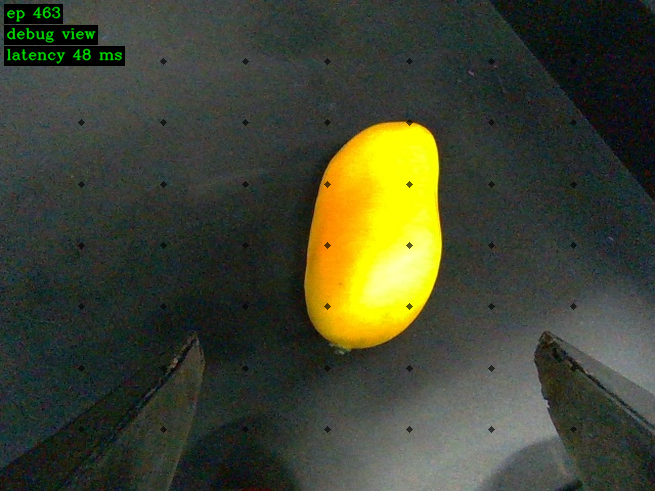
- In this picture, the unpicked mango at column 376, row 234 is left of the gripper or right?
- right
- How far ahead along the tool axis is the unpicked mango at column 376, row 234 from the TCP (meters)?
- approximately 0.072 m
